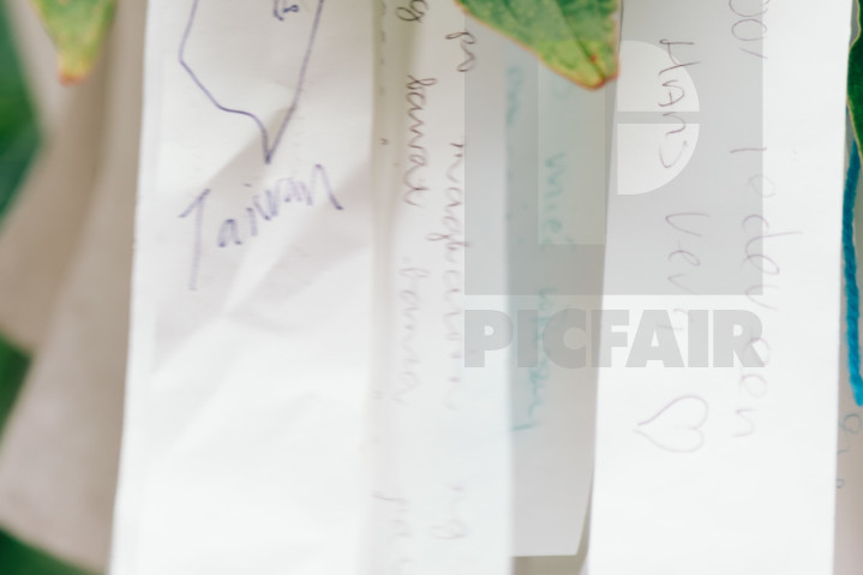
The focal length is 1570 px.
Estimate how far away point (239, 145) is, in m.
0.22
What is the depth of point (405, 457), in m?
0.23
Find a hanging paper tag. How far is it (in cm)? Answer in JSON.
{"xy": [256, 175], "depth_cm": 21.9}
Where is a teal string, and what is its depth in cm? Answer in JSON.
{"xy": [852, 282], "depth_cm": 22.5}
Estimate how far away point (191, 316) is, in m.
0.22
